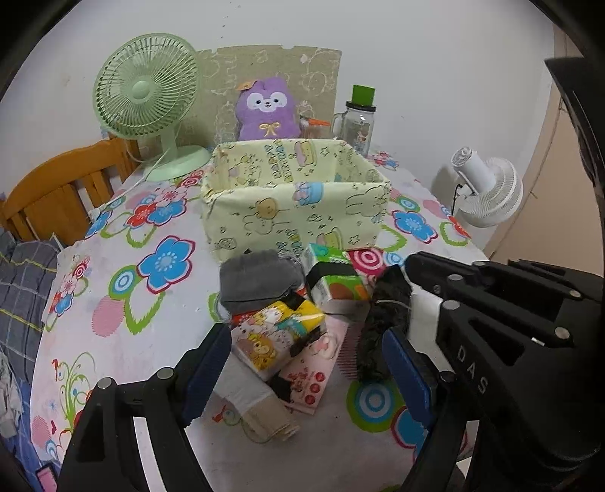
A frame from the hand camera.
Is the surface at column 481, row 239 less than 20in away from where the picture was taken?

No.

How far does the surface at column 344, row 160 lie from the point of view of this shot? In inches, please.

Approximately 12.6in.

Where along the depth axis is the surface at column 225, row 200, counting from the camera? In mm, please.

Approximately 192mm.

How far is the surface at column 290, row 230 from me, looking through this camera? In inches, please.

Approximately 9.3in.

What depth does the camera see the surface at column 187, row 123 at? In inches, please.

Approximately 19.0in.

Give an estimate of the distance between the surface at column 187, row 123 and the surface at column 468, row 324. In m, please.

Approximately 0.688m.

